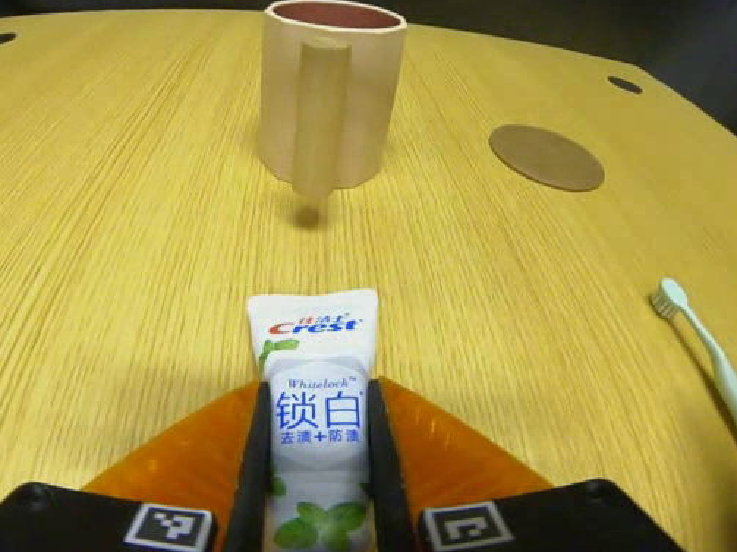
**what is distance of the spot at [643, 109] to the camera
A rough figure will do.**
Somewhere near 44 centimeters.

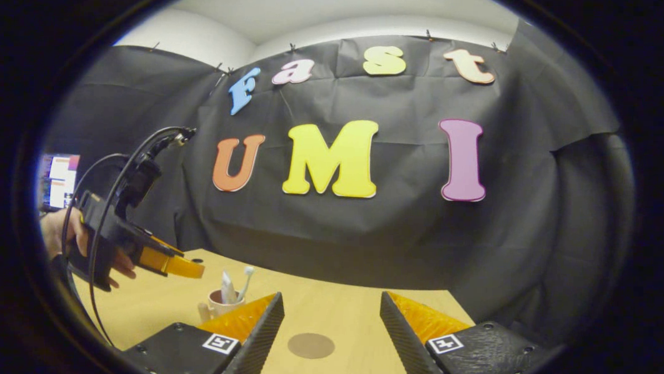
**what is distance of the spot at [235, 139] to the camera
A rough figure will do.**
Somewhere near 92 centimeters.

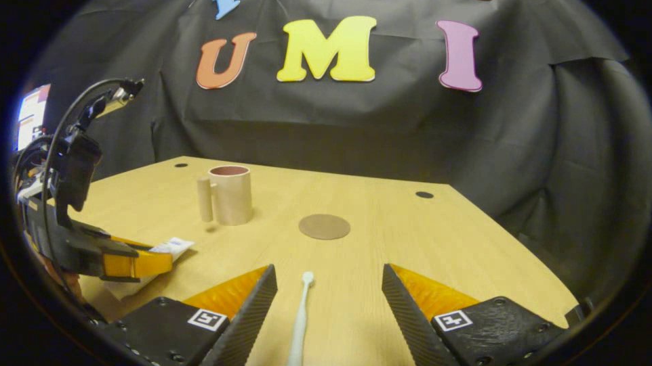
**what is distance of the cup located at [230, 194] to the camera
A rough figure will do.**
Somewhere near 32 centimeters.

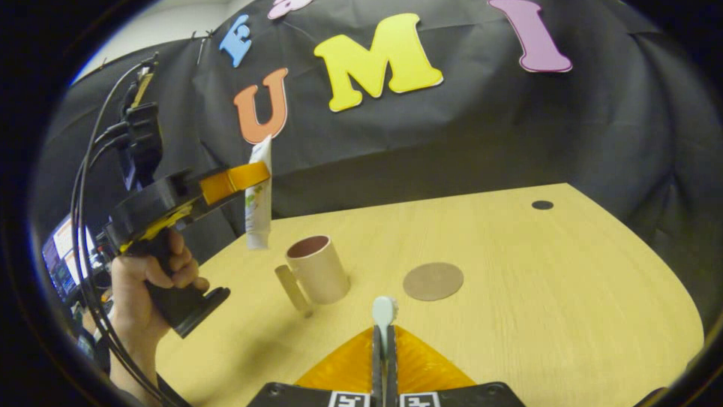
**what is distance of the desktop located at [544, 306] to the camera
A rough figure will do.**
Somewhere near 20 centimeters.

